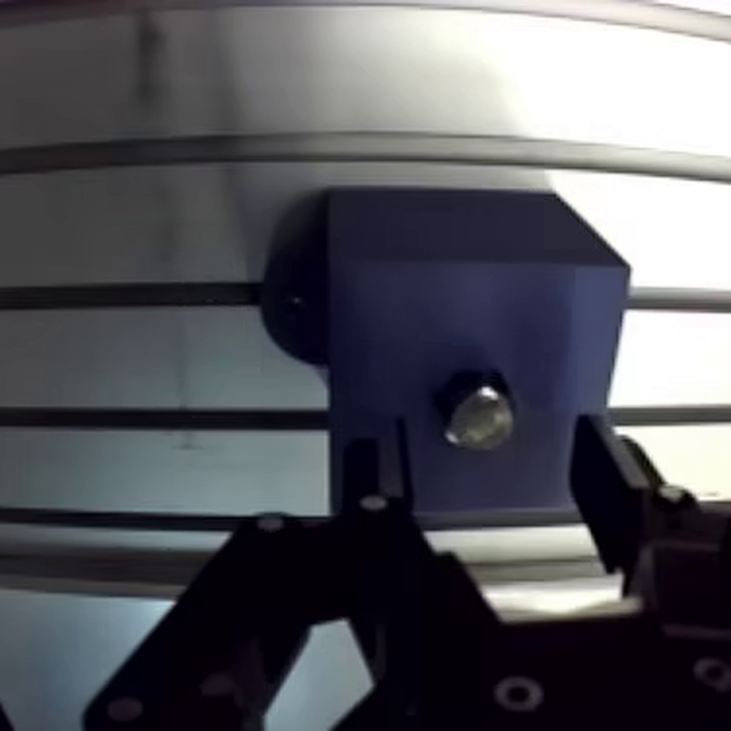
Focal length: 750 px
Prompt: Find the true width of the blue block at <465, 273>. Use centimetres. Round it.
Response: About 7 cm.

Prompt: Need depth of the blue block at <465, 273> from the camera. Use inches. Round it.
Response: About 7 in.

